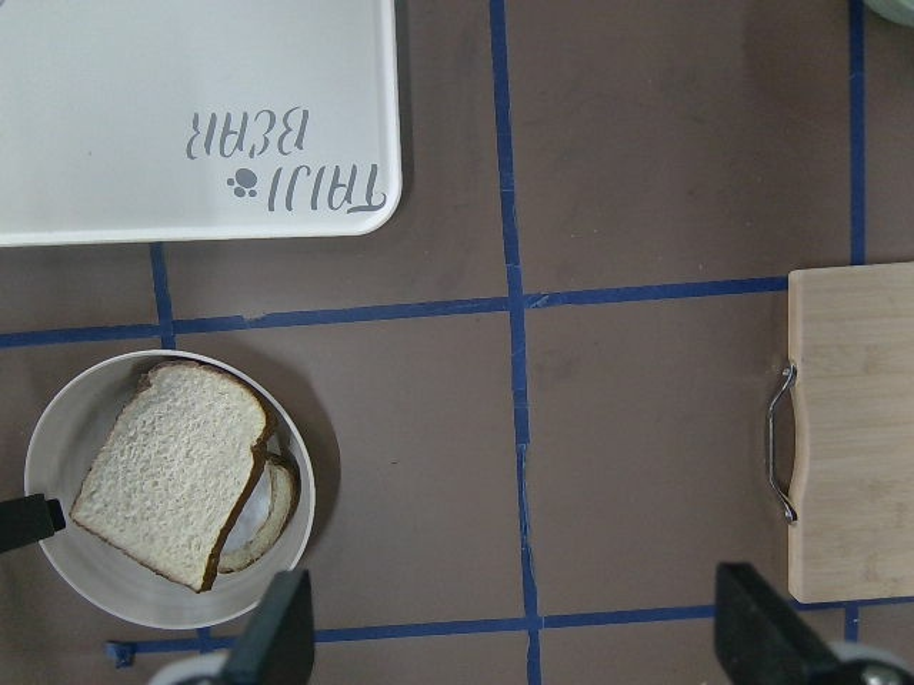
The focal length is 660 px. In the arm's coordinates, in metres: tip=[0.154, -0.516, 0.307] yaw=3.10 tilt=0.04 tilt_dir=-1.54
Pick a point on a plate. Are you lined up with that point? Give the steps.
Plate: at (77, 420)
Where the gripper would land: (480, 395)
Error right in the image ≈ -0.280 m
Error up in the image ≈ -0.010 m
Image right, in the arm's axes = (cos(yaw), sin(yaw)) = (cos(3.10), sin(3.10)) = (-0.999, 0.042)
Image up, in the arm's axes = (-sin(yaw), cos(yaw)) = (-0.042, -0.999)
Move = error right · image right + error up · image up = -0.280 · (-0.999, 0.042) + (-0.010) · (-0.042, -0.999) = (0.280, -0.002) m
Target = tip + move = (0.154, -0.516) + (0.280, -0.002) = (0.434, -0.518) m
Distance to move = √(0.280² + (-0.002)²) = 0.280 m
Lined up (within 0.02 m)? 0.280 ≥ 0.02, so no
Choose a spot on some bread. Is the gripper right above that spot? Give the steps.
Bread: at (169, 481)
Where the gripper would land: (480, 395)
Error right in the image ≈ -0.206 m
Error up in the image ≈ -0.047 m
Image right, in the arm's axes = (cos(yaw), sin(yaw)) = (cos(3.10), sin(3.10)) = (-0.999, 0.042)
Image up, in the arm's axes = (-sin(yaw), cos(yaw)) = (-0.042, -0.999)
Move = error right · image right + error up · image up = -0.206 · (-0.999, 0.042) + (-0.047) · (-0.042, -0.999) = (0.208, 0.038) m
Target = tip + move = (0.154, -0.516) + (0.208, 0.038) = (0.362, -0.478) m
Distance to move = √(0.208² + 0.038²) = 0.211 m
Lined up (within 0.02 m)? 0.211 ≥ 0.02, so no
